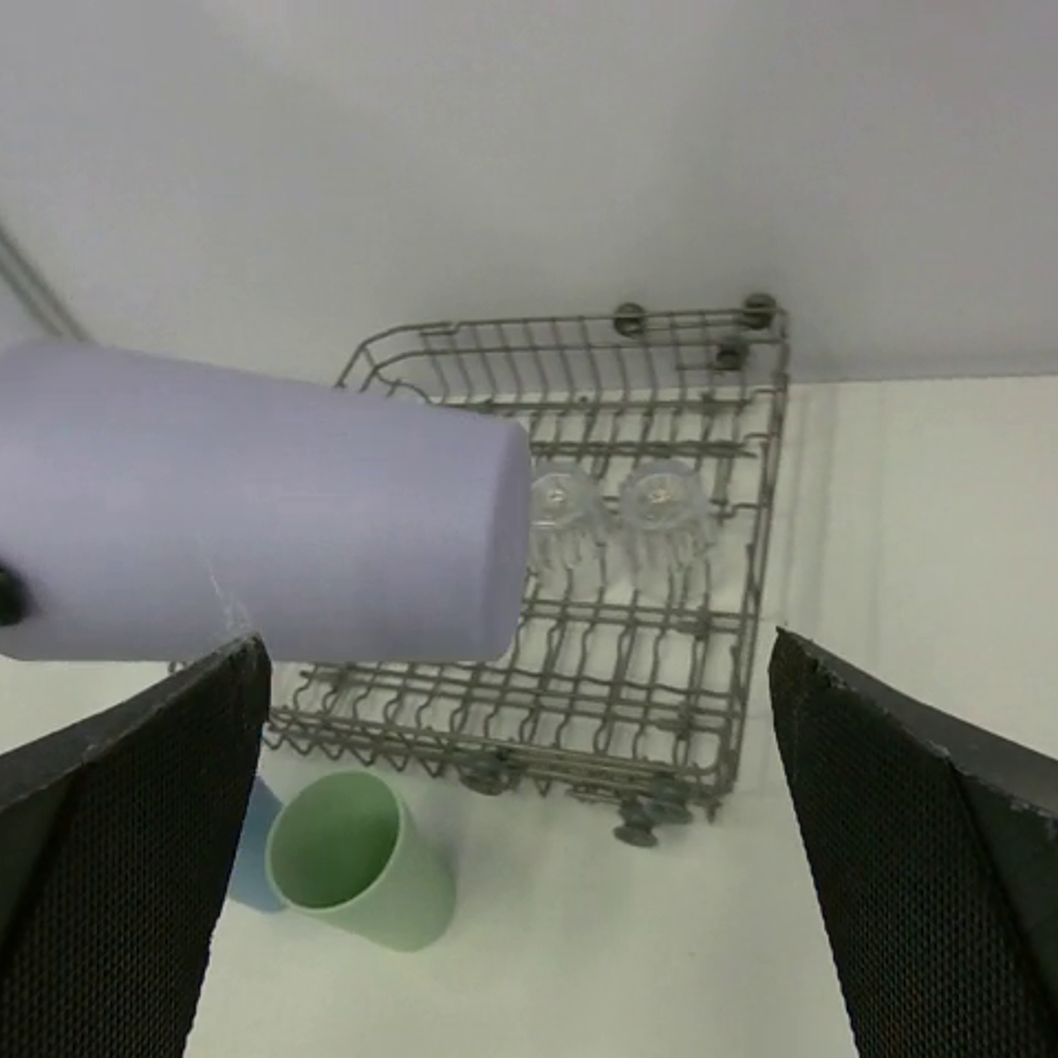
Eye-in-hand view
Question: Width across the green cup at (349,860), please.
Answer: 8.1 cm

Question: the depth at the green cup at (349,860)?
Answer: 56.2 cm

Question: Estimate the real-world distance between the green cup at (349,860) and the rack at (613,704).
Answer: 21.7 cm

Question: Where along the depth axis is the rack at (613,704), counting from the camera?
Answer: 64.4 cm

